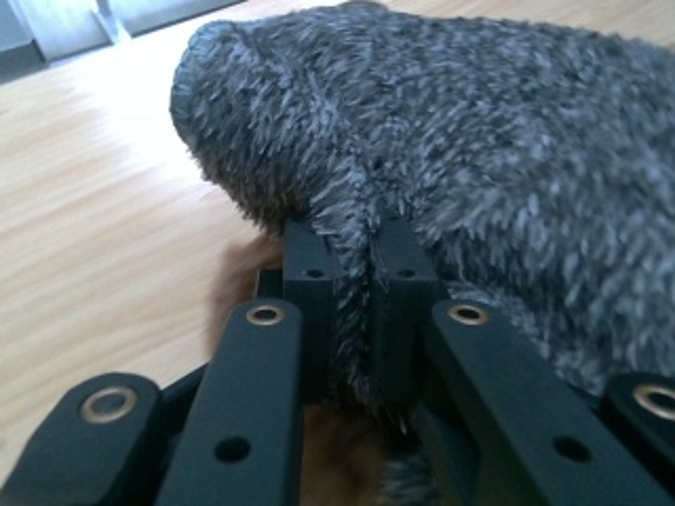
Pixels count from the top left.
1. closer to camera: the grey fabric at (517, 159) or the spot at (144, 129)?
the grey fabric at (517, 159)
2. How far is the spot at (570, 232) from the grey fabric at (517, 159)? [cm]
3.0 cm
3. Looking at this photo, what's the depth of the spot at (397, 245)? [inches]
3.8 in
